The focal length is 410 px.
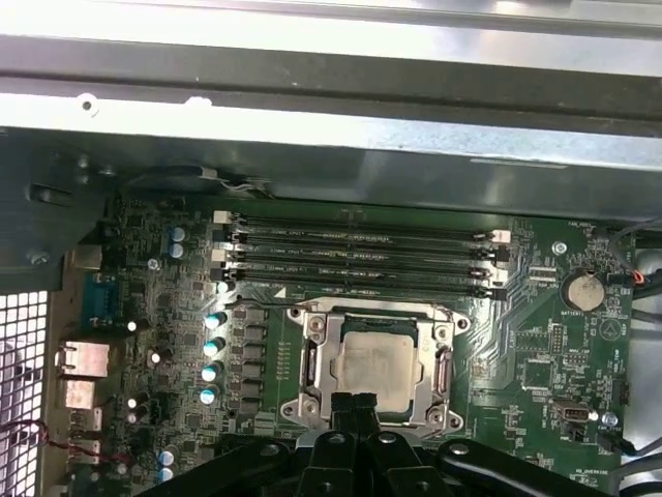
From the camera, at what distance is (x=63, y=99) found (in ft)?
0.272

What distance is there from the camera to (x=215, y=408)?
0.758 feet

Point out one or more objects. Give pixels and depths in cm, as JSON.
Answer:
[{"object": "coin cell battery", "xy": [587, 291], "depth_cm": 22.4}]

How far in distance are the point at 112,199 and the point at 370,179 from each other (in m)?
0.153

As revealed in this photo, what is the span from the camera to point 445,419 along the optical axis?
0.740 feet

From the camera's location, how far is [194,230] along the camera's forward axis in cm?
23.2

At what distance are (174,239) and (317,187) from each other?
3.29 inches

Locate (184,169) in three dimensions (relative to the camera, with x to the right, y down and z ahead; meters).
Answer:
(-0.062, -0.036, 0.178)

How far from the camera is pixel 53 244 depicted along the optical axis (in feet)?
0.553

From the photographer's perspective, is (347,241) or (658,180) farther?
(347,241)

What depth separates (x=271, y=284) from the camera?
0.231 metres

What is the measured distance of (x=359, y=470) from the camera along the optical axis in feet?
0.371

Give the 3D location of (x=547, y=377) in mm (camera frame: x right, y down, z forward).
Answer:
(124, 70, 230)

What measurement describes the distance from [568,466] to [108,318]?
0.273 meters

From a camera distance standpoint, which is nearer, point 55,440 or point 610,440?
point 55,440

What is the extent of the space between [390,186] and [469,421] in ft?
0.469

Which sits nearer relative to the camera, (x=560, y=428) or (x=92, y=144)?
(x=92, y=144)

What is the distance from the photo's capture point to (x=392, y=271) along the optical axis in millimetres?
229
